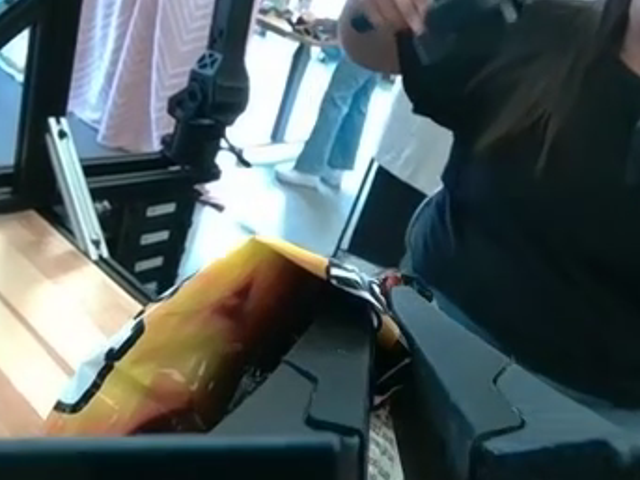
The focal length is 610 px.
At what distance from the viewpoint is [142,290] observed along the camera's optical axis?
2.009 ft

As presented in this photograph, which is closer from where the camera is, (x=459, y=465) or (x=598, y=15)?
(x=459, y=465)

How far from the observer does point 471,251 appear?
732 mm

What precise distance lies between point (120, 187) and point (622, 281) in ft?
1.957

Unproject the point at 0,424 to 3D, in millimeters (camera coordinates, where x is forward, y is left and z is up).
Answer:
(416, 218, -126)

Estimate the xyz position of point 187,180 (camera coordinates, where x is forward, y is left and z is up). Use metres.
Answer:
(0.813, 0.179, 0.081)

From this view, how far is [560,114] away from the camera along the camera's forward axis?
2.130 feet

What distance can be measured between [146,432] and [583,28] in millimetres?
679

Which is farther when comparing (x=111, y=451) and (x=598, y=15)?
(x=598, y=15)

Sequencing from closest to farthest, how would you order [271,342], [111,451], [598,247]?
[111,451] < [271,342] < [598,247]

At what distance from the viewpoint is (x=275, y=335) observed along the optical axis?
10.6 cm

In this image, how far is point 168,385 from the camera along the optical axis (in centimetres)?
10.3

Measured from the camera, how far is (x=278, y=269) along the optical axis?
0.103 meters

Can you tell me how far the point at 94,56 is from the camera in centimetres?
233.9

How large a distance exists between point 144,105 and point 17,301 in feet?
6.191

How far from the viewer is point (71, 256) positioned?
636mm

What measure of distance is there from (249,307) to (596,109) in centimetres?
63.5

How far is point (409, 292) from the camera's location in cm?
10.4

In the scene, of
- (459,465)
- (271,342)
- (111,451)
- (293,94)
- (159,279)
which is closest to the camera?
(111,451)

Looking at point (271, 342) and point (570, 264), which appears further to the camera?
point (570, 264)

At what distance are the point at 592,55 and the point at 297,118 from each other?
237.7 cm

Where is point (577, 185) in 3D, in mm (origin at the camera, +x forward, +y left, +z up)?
(648, -278, 59)

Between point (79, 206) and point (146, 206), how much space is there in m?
0.178
